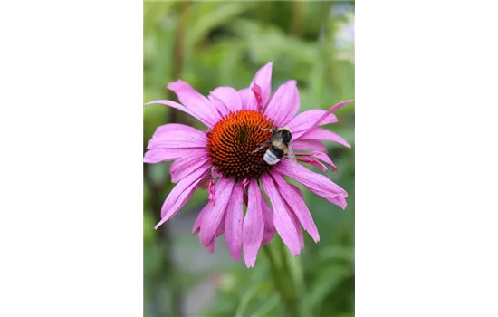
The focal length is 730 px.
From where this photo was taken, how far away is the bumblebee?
305 mm
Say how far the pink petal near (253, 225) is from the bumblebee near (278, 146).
35 mm
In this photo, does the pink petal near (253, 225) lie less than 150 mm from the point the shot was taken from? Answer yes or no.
no
